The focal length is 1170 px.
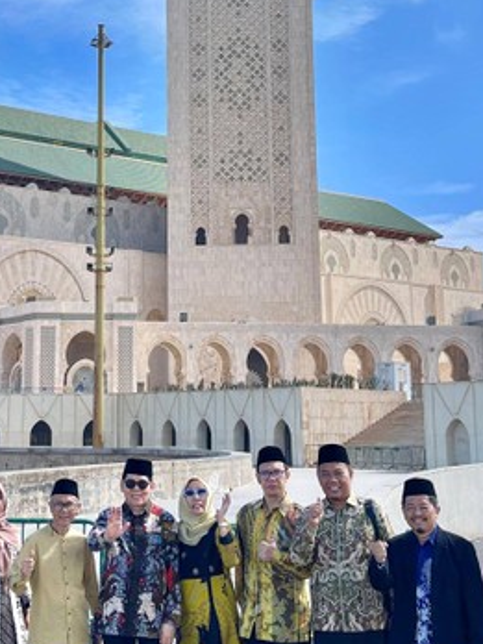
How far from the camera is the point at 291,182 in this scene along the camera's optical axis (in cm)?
4592

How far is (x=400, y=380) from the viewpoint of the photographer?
3746cm

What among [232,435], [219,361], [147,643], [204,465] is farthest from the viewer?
[219,361]

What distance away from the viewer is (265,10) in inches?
1818

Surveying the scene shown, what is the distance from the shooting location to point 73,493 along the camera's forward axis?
5.75 meters

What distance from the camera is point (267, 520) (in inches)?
225

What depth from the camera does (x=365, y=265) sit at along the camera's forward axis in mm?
57553

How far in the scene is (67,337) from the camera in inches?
1558

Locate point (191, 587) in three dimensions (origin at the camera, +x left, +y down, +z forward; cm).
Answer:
(24, 125, 582)

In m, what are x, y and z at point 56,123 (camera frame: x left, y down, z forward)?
(9.10, -9.74, 56.75)

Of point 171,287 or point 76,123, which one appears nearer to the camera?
point 171,287

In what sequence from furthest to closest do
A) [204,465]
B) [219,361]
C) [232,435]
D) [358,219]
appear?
[358,219], [219,361], [232,435], [204,465]

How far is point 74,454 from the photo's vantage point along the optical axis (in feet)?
91.0

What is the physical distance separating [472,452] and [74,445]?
1238cm

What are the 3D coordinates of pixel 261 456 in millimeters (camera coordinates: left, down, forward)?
(-92, 623, 5730)

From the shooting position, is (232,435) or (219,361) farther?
(219,361)

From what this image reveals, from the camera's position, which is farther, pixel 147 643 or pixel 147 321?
pixel 147 321

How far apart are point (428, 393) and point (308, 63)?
22385 millimetres

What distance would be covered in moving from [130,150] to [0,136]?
24.8ft

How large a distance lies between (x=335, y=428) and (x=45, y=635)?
26988 millimetres

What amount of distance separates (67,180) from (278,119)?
1053 cm

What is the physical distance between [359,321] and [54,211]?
13.9m

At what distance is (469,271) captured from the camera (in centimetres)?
6431
